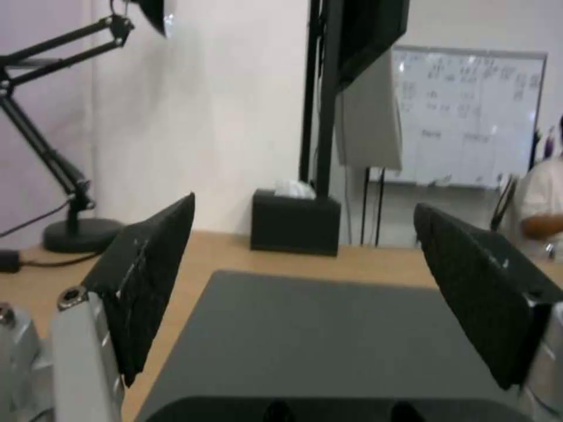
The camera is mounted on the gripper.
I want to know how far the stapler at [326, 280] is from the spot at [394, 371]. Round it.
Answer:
Can't see any stapler
